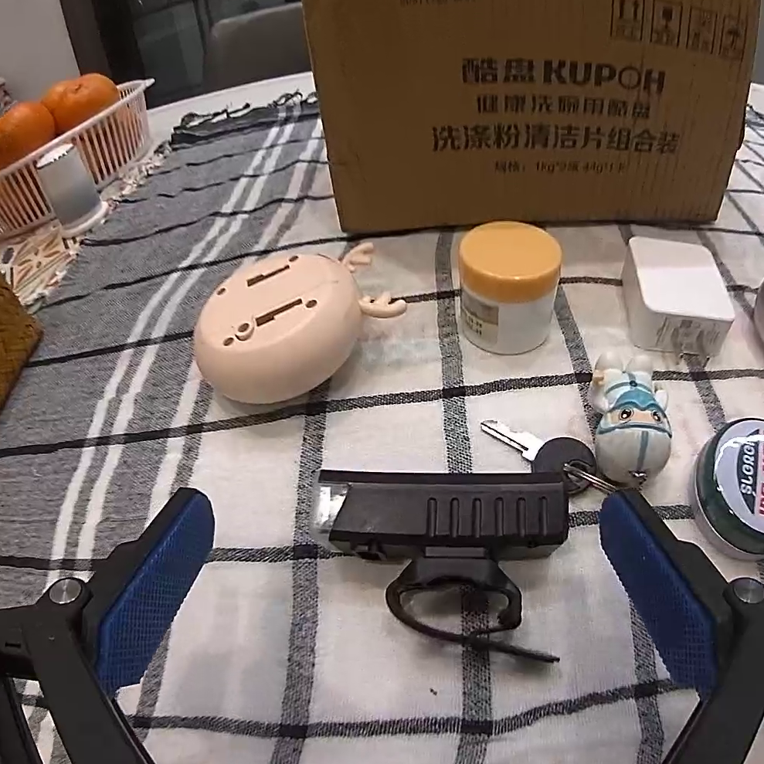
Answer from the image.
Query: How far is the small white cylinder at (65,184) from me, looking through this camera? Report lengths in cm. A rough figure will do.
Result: Somewhere near 29 cm.
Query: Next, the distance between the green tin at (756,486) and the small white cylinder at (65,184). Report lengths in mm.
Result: Estimated: 464 mm.
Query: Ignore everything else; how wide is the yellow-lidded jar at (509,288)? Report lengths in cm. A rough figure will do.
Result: I'd say 4 cm.
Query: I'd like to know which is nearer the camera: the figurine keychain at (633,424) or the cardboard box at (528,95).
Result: It's the figurine keychain.
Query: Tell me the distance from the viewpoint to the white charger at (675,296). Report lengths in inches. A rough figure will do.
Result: Close to 7 in.
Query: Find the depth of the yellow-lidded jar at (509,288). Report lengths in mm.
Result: Maybe 164 mm.
